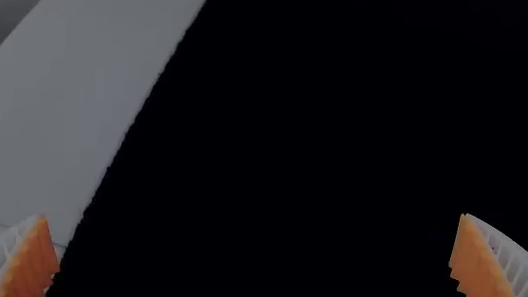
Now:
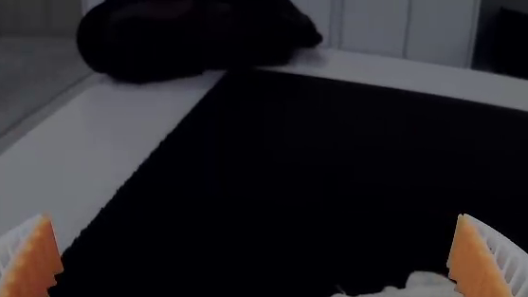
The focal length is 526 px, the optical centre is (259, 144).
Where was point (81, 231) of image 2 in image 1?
[85, 210]
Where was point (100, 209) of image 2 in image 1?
[106, 169]
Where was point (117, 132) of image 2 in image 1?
[120, 25]
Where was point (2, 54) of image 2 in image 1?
out of view
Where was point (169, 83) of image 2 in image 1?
out of view
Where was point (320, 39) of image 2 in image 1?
out of view
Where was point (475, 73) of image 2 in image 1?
out of view
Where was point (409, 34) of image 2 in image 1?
out of view
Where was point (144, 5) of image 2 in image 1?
out of view
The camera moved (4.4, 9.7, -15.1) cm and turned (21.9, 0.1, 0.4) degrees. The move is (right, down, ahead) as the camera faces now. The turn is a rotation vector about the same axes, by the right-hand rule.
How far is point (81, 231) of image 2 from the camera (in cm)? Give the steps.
In image 1: (85, 210)
Lens distortion: too large to triangulate
Depth ~ 45.8 cm
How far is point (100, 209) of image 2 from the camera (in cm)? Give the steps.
In image 1: (106, 169)
Lens distortion: too large to triangulate
Depth ~ 49.5 cm
